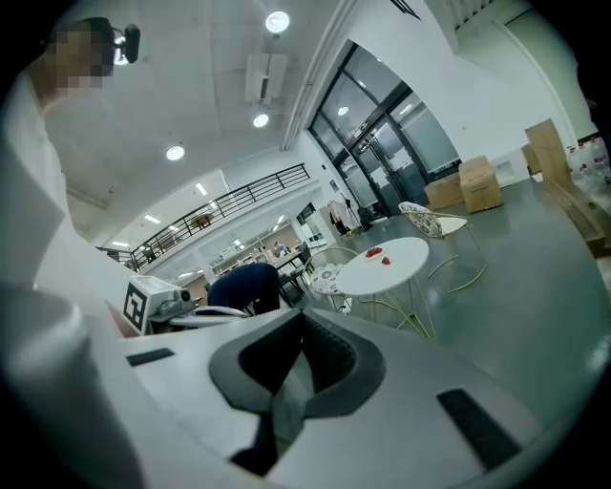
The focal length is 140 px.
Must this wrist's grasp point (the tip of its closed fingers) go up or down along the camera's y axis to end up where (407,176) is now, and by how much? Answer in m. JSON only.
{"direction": "up", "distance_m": 1.775}

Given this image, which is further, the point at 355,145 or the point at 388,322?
the point at 355,145

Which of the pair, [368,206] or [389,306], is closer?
[389,306]

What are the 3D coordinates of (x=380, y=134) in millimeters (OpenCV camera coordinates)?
(2067, -2889, 3101)

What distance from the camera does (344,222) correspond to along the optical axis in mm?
5155

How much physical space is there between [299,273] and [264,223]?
3.372m

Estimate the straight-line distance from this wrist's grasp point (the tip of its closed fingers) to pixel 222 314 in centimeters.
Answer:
16.0

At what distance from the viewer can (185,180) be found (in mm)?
4147

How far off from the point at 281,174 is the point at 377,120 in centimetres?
397.2

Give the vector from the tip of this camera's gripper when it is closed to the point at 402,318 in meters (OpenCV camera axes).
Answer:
(0.797, 0.568, 0.838)

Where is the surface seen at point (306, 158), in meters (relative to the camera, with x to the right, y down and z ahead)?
(0.131, -3.529, 5.633)

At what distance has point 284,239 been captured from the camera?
5.905m

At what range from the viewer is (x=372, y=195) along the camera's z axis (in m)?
4.462

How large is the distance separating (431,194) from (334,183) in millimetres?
3402

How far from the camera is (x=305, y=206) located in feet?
21.546

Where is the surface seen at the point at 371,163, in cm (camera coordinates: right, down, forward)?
(207.1, -235.9, 385.7)

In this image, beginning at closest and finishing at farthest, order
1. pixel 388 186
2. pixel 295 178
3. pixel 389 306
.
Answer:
1. pixel 389 306
2. pixel 388 186
3. pixel 295 178

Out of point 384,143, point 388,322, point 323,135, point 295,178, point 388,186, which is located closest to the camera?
point 388,322

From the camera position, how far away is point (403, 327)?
859mm

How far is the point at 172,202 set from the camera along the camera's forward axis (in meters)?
4.220

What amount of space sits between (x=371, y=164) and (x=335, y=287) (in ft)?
14.133

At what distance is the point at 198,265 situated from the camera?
433.2cm

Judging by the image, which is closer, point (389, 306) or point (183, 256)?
point (389, 306)

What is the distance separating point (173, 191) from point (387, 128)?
7.103 metres

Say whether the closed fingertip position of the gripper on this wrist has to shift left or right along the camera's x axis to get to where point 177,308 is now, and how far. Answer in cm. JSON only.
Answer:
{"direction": "left", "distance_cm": 17.8}

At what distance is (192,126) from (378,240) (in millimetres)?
6110

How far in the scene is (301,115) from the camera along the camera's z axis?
4250 millimetres
